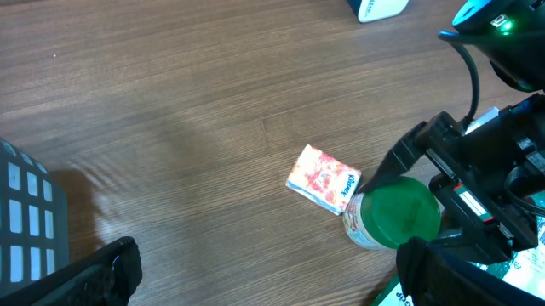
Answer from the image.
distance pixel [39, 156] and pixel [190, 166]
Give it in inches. about 7.1 inches
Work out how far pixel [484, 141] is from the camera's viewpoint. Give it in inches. about 7.4 inches
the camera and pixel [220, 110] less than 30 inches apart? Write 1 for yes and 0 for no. 1
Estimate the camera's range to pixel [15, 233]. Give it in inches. about 8.7 inches
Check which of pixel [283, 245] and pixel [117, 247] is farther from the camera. pixel [283, 245]
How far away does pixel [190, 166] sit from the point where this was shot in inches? about 13.3 inches
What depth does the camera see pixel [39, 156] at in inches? about 13.0 inches
